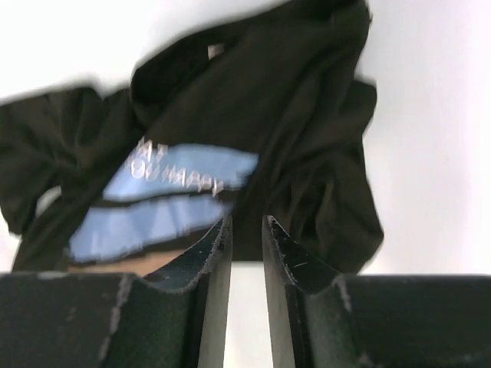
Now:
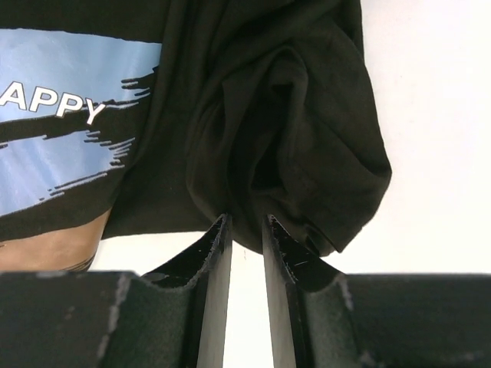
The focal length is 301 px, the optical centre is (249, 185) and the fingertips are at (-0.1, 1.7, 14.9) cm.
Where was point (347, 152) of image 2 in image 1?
[355, 221]
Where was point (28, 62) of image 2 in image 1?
[191, 158]
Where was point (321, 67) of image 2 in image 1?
[341, 175]
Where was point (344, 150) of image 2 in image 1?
[353, 222]
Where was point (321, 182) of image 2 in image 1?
[338, 240]
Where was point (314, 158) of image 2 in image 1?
[335, 225]
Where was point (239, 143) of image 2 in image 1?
[294, 214]
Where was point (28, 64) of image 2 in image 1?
[191, 159]
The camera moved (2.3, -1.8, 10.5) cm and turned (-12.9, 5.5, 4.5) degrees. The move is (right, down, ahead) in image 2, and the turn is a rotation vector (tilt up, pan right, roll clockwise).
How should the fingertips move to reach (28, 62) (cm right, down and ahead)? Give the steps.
Match in image 1: (191, 158)
Lens distortion: small
Corrected for the turn = (191, 158) rotated by (12.9, -5.5, -4.5) degrees = (152, 92)
Parallax in x = 152 - 28 = 124 px
Pixels from centre = 152 - 249 = -97 px
Depth = (focal length * move right - pixels from centre * move ahead) / parallax = (301 * 2.3 - (-97) * 10.5) / 124 = (692.3 - (-1018.5)) / 124 = 1710.8 / 124 = 13.8 cm
Right of the camera ~ -10.3 cm
Down from the camera ~ -5.7 cm
From the fingertips = (right, down, depth) - fingertips = (-10.3, -5.7, 13.8) - (-0.1, 1.7, 14.9) = (-10.2, -7.4, -1.1) cm
Between the fingers? no
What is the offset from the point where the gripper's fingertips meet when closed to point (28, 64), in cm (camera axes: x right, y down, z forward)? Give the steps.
Match in image 1: (191, 159)
Lens distortion: small
Corrected for the turn = (191, 159) rotated by (12.9, -5.5, -4.5) degrees = (152, 93)
Parallax in x = 152 - 28 = 124 px
Pixels from centre = 152 - 249 = -97 px
Depth = (focal length * move right - pixels from centre * move ahead) / parallax = (301 * 2.3 - (-97) * 10.5) / 124 = (692.3 - (-1018.5)) / 124 = 1710.8 / 124 = 13.8 cm
Right of the camera ~ -10.3 cm
Down from the camera ~ -5.7 cm
From the fingertips = (right, down, depth) - fingertips = (-10.3, -5.7, 13.8) - (-0.1, 1.7, 14.9) = (-10.2, -7.4, -1.1) cm
Between the fingers? no
